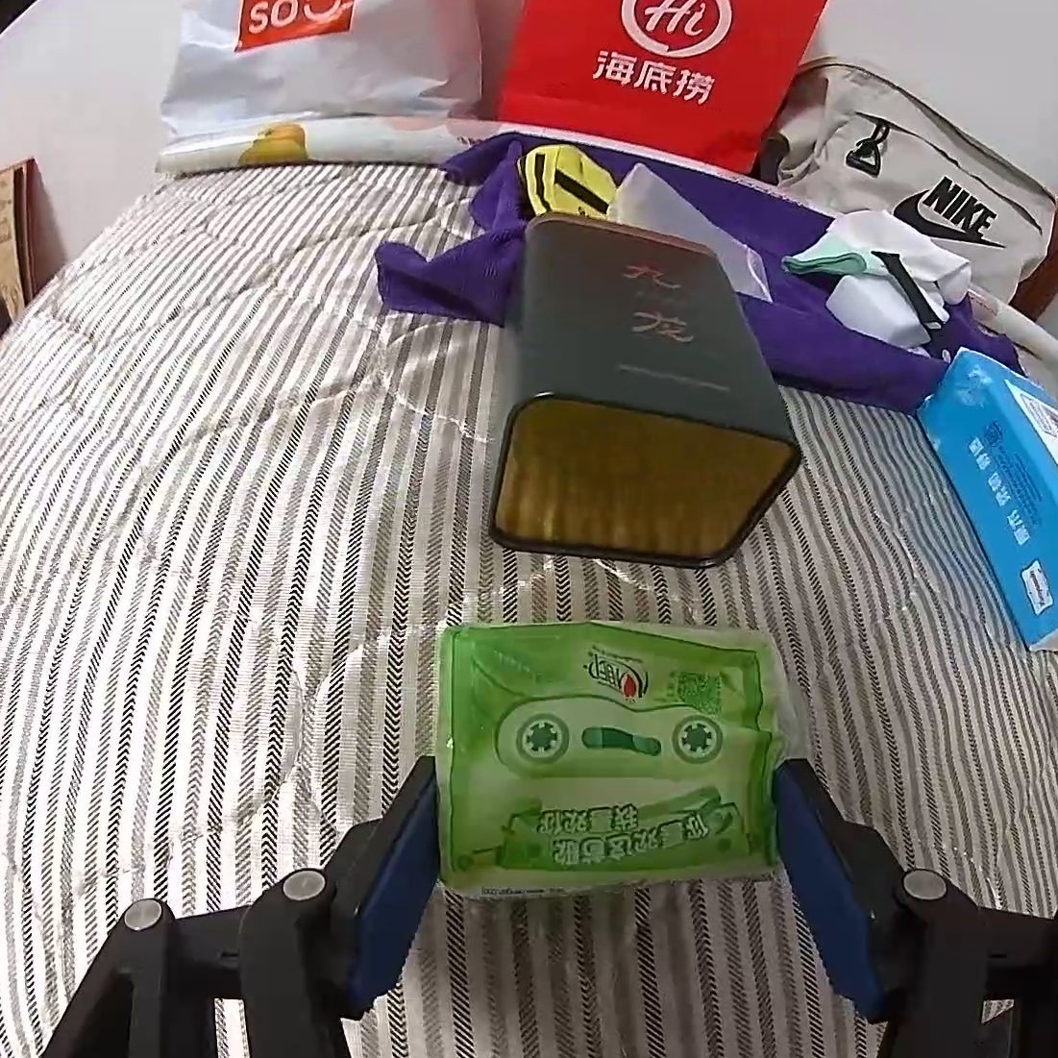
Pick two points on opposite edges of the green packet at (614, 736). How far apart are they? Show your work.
Physical size ≈ 5.0 cm
Edges: (612, 623), (617, 883)
Apparent size = √((617 - 612)² + (883 - 623)²) = 260 px
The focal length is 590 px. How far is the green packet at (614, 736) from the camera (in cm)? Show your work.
Distance from the camera = focal length · physical size / apparent size = 590 · 5.0 / 260 = 11.3 cm
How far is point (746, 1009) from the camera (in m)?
0.131
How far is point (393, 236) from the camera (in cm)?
25.8
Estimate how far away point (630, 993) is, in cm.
12.7
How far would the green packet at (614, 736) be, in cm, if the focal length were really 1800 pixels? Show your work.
Distance from the camera = focal length · physical size / apparent size = 1800 · 5.0 / 260 = 34.6 cm
